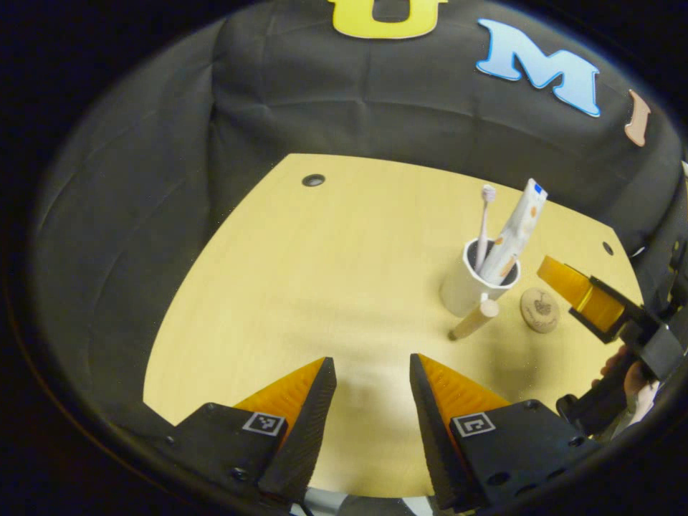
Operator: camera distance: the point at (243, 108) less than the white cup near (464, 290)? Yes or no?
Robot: no
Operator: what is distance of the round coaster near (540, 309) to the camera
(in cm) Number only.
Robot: 25.2
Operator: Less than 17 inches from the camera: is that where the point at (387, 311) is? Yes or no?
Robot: yes
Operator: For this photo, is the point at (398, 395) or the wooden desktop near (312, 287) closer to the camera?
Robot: point at (398, 395)
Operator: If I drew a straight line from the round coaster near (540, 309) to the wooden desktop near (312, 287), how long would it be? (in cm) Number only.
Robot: 37.0
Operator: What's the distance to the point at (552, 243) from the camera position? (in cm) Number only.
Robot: 34.4
